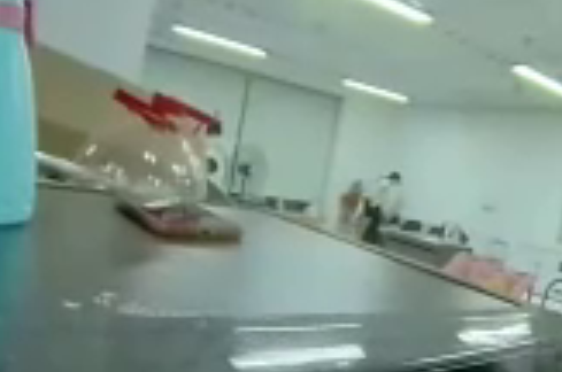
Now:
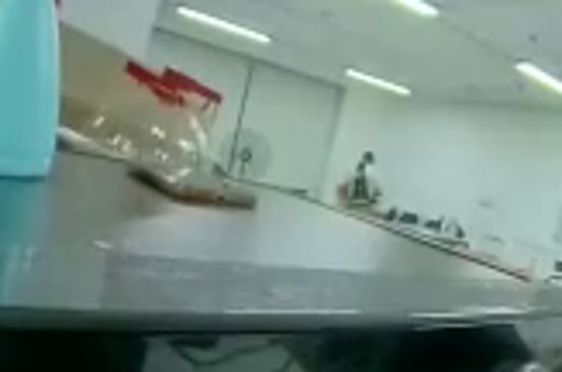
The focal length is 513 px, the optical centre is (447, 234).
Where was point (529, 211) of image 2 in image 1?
[531, 214]
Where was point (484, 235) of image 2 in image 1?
[488, 239]
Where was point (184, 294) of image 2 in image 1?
[145, 364]
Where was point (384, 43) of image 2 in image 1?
[379, 52]
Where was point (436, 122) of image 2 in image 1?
[434, 128]
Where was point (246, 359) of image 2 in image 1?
out of view
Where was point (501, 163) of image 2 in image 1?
[502, 167]
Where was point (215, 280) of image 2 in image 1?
[181, 343]
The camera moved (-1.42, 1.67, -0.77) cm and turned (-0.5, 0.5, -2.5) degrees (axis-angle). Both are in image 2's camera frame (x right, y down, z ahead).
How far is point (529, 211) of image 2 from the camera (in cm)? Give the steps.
In image 1: (531, 214)
Lens distortion: small
Without the rotation = (531, 214) rotated by (0.5, -0.5, 2.5) degrees = (527, 213)
Disparity in x = 527 - 529 = -2 px, too small to triangulate
Depth ≈ 532.3 cm
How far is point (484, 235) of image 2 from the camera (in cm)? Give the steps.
In image 1: (488, 239)
Lens distortion: small
Without the rotation = (488, 239) rotated by (0.5, -0.5, 2.5) degrees = (483, 236)
Disparity in x = 483 - 484 = -1 px, too small to triangulate
Depth ≈ 546.5 cm
